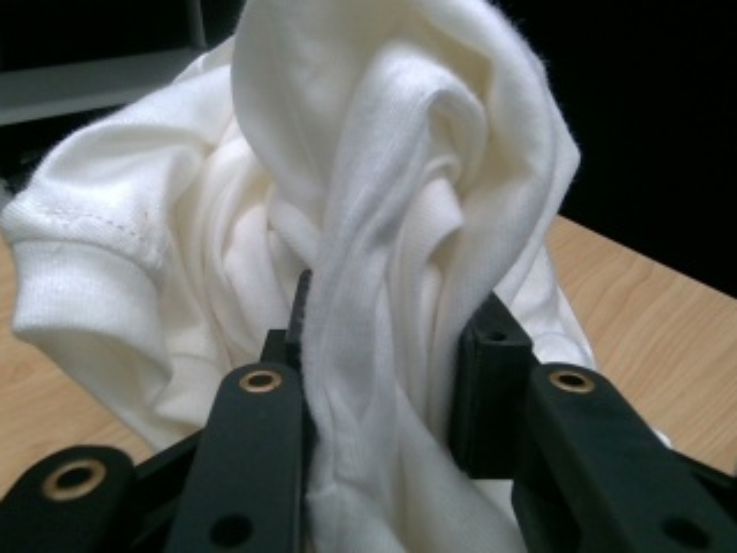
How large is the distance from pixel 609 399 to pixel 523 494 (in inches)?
0.78

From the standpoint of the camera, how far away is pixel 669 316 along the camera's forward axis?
362 millimetres

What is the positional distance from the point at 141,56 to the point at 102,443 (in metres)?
1.767

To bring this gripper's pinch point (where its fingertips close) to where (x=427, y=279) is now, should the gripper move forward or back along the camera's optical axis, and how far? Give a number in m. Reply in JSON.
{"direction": "back", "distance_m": 0.031}

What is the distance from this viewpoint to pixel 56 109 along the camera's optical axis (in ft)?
5.124

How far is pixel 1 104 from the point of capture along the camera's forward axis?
1.450 metres

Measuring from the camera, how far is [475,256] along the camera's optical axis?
81 mm

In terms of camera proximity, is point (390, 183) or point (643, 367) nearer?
point (390, 183)

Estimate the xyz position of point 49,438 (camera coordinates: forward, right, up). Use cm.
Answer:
(24.3, -16.3, -8.3)

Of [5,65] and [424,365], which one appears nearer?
[424,365]

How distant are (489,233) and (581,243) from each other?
384 mm

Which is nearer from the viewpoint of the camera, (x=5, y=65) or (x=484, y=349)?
(x=484, y=349)

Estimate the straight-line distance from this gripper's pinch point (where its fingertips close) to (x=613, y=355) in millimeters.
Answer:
266

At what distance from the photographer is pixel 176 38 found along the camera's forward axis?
5.641 feet

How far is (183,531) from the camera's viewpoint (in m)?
0.047

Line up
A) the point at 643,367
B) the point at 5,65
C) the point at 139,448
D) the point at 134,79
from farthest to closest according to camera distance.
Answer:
the point at 134,79, the point at 5,65, the point at 643,367, the point at 139,448

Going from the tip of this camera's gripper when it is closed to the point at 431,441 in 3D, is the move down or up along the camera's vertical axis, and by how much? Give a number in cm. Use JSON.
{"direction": "down", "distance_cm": 2.0}

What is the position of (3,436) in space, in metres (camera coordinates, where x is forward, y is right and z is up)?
(0.241, -0.186, -0.082)

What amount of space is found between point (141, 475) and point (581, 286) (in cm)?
37.0

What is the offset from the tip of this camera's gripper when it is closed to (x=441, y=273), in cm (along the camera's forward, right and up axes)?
(-3.0, 0.8, 0.7)

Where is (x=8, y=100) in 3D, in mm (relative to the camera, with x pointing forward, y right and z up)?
(1459, -1113, 545)

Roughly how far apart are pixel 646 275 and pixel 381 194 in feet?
1.288

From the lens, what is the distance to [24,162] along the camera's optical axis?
1.706m

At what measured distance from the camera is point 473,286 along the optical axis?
8.2 centimetres

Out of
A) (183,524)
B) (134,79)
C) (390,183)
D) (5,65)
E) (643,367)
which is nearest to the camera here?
(183,524)

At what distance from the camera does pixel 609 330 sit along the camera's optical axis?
0.345 meters

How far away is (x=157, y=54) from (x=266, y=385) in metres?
1.934
